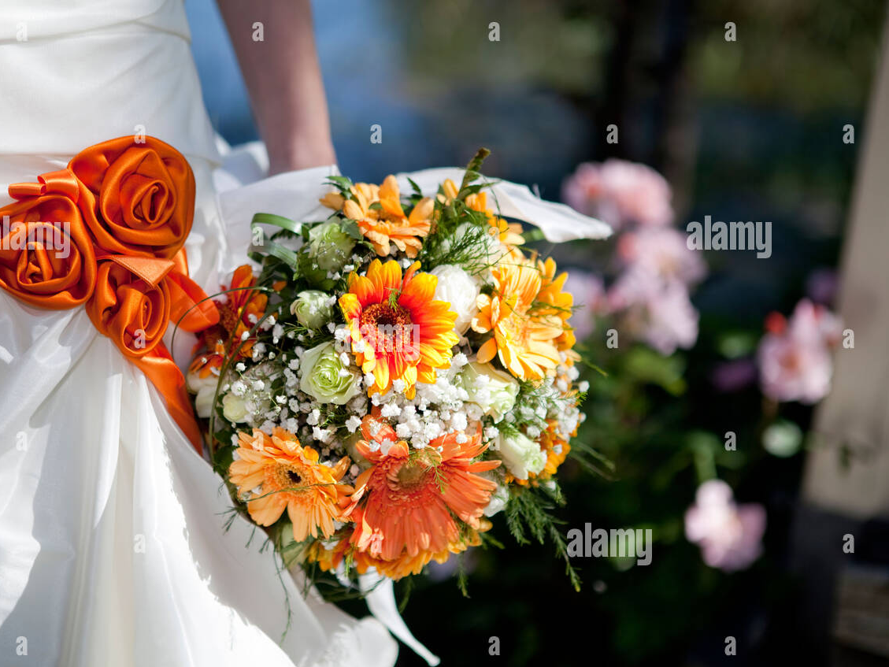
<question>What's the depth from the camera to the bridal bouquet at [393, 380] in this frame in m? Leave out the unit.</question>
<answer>0.623</answer>
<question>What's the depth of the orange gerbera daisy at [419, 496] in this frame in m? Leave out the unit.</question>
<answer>0.636</answer>
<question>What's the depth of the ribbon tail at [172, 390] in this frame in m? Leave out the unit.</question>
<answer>0.664</answer>
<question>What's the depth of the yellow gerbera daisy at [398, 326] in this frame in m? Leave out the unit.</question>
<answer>0.633</answer>
